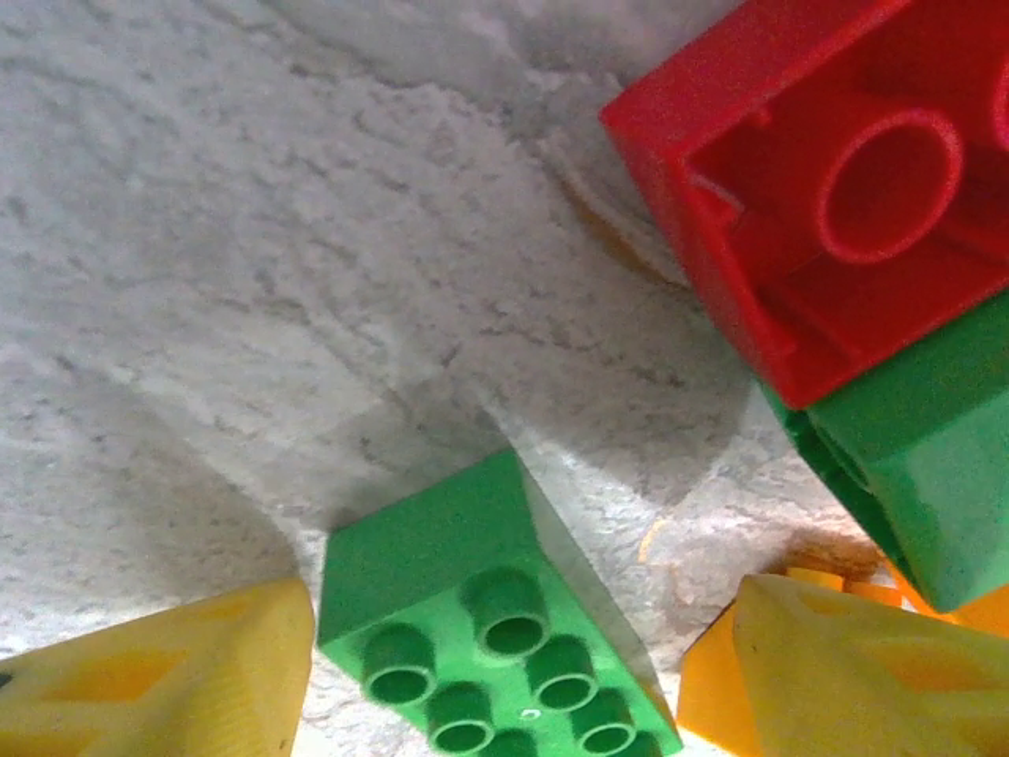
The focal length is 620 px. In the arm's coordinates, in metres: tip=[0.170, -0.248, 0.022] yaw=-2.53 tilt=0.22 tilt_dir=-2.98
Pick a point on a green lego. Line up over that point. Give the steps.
Green lego: at (467, 614)
Where the gripper would land: (520, 612)
Offset right in the image ≈ -0.009 m
Offset up in the image ≈ 0.012 m
Image right, in the arm's axes = (cos(yaw), sin(yaw)) = (cos(-2.53), sin(-2.53)) = (-0.819, -0.574)
Image up, in the arm's axes = (-sin(yaw), cos(yaw)) = (0.574, -0.819)
Move = offset right × image right + offset up × image up = -0.009 × (-0.819, -0.574) + 0.012 × (0.574, -0.819) = (0.014, -0.005) m
Goal = tip + move = (0.170, -0.248) + (0.014, -0.005) = (0.184, -0.253) m
Length of the move = √(0.014² + (-0.005)²) = 0.015 m
Lined up to begin with (within 0.02 m)? 0.015 < 0.02, so yes
